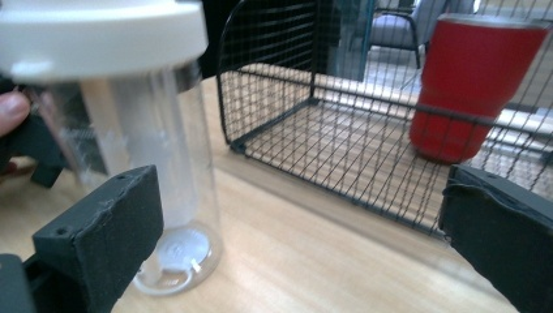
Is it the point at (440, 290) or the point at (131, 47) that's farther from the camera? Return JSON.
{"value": "point at (440, 290)"}
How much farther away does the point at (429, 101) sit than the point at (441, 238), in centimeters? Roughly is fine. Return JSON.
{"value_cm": 6}
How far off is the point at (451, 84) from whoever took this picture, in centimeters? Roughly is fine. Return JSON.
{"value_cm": 26}
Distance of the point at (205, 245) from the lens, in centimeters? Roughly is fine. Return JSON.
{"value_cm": 18}
